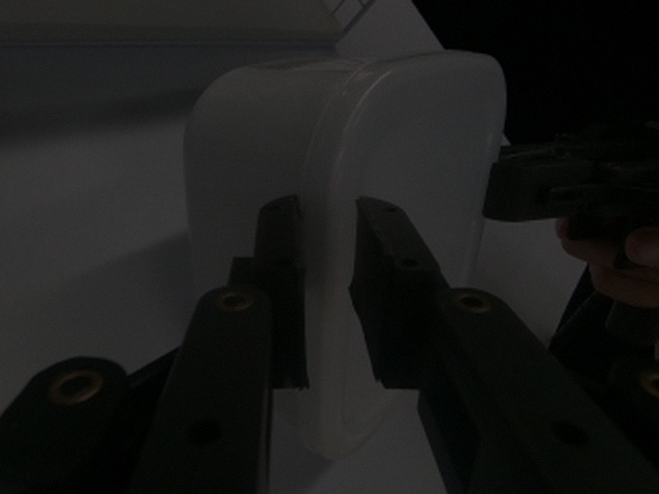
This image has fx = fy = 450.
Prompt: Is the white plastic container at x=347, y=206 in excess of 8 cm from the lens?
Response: Yep.

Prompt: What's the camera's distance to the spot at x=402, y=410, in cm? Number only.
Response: 23.3

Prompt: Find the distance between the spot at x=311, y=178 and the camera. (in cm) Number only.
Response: 11.5

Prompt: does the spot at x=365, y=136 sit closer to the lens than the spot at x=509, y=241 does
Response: Yep.

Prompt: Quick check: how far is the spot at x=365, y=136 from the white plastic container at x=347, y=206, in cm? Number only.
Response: 1.9

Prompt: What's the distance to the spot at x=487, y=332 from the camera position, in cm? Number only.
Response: 6.9

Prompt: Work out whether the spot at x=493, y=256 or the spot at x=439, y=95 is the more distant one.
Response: spot at x=493, y=256

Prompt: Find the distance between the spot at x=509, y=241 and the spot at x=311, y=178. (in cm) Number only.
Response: 34.3

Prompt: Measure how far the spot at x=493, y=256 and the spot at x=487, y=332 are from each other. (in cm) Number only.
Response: 33.4

